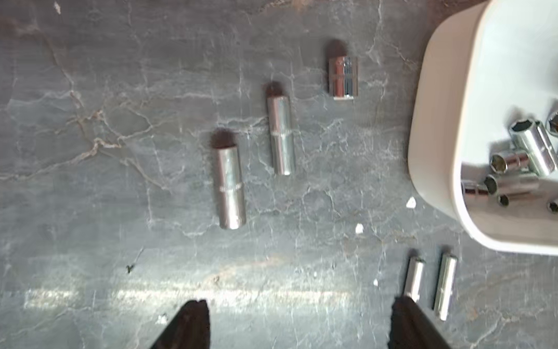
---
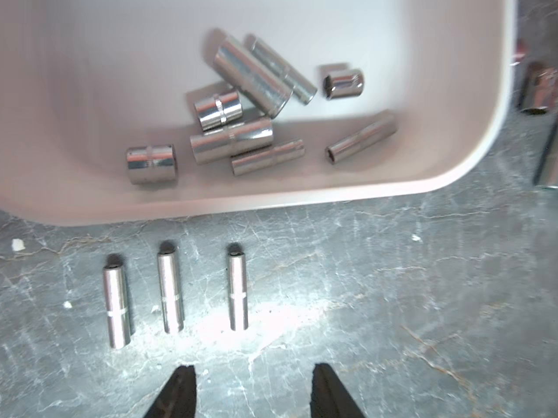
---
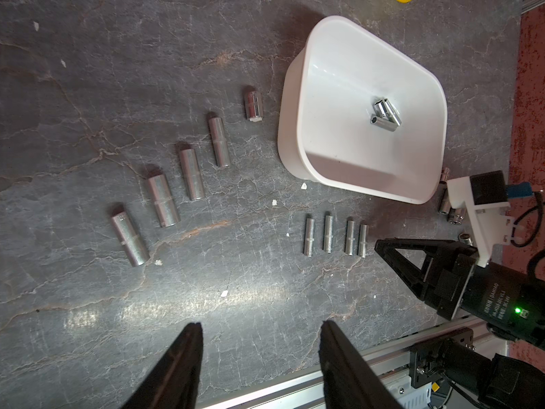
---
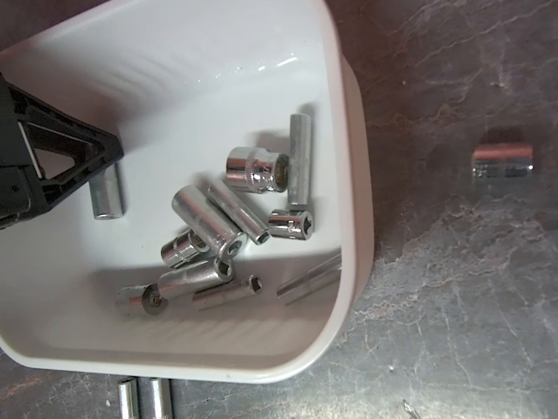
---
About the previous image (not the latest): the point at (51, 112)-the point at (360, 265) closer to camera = The point at (51, 112).
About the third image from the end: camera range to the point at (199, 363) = 8 in.
